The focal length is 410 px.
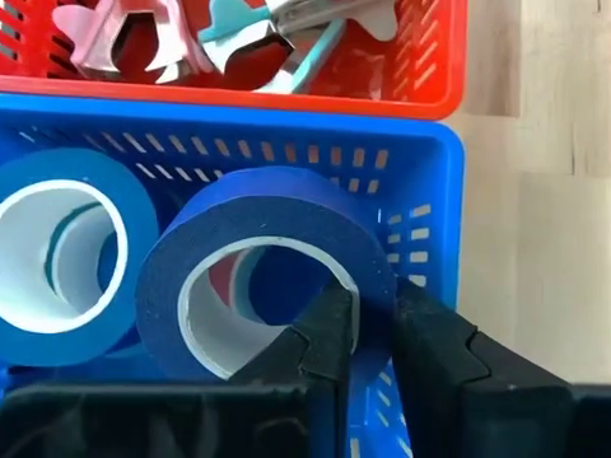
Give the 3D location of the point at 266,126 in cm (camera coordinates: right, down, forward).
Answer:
(-1.0, -2.7, 11.2)

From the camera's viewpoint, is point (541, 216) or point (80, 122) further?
point (541, 216)

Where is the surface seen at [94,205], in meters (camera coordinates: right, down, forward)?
(-0.070, -0.008, 0.141)

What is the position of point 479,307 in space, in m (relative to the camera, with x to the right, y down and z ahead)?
(0.068, 0.031, 0.157)

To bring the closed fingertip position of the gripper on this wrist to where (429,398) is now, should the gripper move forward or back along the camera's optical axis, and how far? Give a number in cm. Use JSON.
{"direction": "back", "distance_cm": 3.6}

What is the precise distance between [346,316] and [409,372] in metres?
0.018

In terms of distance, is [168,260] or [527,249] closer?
[168,260]

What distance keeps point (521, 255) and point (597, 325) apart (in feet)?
0.132

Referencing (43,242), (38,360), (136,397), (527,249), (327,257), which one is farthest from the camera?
(527,249)

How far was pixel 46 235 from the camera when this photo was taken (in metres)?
0.137

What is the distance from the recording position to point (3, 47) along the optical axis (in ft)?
0.461

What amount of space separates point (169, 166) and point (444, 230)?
92mm

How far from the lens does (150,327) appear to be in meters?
0.099

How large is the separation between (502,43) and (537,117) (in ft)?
0.114

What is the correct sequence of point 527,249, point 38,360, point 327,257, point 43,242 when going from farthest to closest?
point 527,249, point 43,242, point 38,360, point 327,257

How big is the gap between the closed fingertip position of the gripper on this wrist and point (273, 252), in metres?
0.056

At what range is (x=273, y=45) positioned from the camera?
6.32 inches

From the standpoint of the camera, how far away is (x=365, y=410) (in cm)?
15.2

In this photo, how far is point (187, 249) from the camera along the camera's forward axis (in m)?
0.091

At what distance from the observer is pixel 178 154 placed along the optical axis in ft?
0.438

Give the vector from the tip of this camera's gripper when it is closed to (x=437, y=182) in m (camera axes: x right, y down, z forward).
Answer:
(0.019, -0.033, 0.003)

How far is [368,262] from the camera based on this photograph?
0.298 feet

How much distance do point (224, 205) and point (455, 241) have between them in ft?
0.196

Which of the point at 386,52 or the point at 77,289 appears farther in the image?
the point at 386,52

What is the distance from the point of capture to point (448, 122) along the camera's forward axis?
16.5cm

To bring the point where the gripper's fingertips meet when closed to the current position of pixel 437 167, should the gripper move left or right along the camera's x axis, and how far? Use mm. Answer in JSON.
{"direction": "right", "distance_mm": 19}

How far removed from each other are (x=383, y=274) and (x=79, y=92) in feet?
0.313
